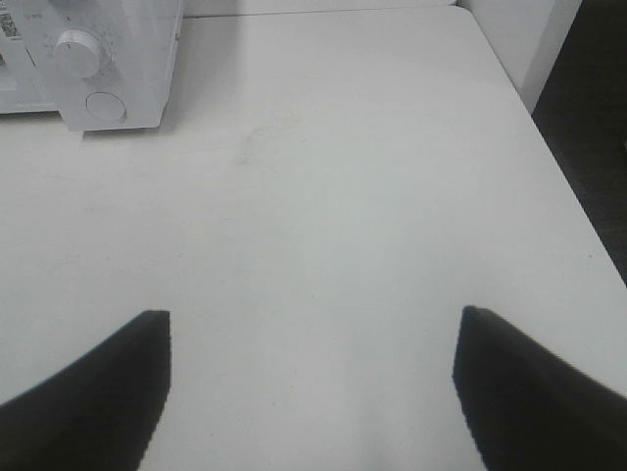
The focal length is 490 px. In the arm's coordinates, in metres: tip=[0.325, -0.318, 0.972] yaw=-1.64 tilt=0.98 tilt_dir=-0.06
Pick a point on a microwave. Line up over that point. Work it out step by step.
Microwave: pixel (137, 50)
Going straight down, the gripper lands: below the picture
Offset right in the picture ≈ -0.153 m
Offset up in the picture ≈ 0.336 m
Picture right, in the arm's axes = (cos(yaw), sin(yaw)) = (cos(-1.64), sin(-1.64)) = (-0.069, -0.998)
Picture up, in the arm's axes = (-sin(yaw), cos(yaw)) = (0.998, -0.069)
Move = offset right × picture right + offset up × picture up = -0.153 × (-0.069, -0.998) + 0.336 × (0.998, -0.069) = (0.346, 0.130) m
New position = tip + move = (0.325, -0.318) + (0.346, 0.130) = (0.671, -0.188) m
Distance to move = √(0.346² + 0.130²) = 0.370 m
Lined up before the move (within 0.02 m)? 0.370 ≥ 0.02, so no
